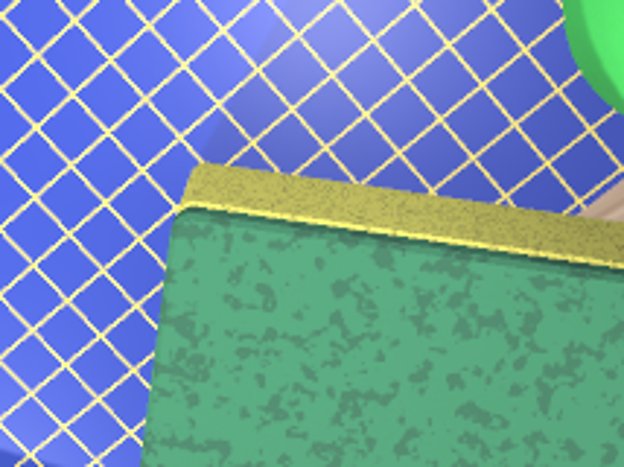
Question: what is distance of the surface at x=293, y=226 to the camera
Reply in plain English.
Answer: Somewhere near 5.1 inches.

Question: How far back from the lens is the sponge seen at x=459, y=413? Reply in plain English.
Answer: The depth is 5.5 inches.

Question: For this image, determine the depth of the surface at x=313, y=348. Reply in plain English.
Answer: About 5.3 inches.

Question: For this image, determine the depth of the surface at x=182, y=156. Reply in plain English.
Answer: About 6.4 inches.

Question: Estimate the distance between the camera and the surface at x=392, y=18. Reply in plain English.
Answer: Maybe 6.2 inches.

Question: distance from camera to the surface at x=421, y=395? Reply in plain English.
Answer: Around 5.4 inches.

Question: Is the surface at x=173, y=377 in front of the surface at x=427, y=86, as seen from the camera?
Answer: Yes.

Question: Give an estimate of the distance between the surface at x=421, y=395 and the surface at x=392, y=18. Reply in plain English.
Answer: Estimated: 2.9 inches.

